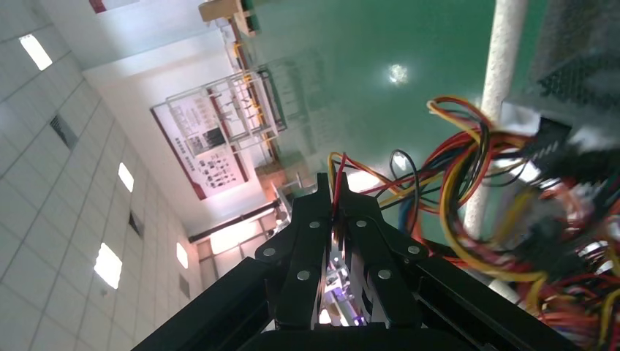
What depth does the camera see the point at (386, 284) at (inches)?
3.6 in
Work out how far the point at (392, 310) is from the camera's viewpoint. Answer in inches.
3.2 in
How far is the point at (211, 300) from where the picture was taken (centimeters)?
8.7 cm
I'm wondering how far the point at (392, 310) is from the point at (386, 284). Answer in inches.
0.4 in
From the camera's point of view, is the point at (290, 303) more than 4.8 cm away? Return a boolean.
True
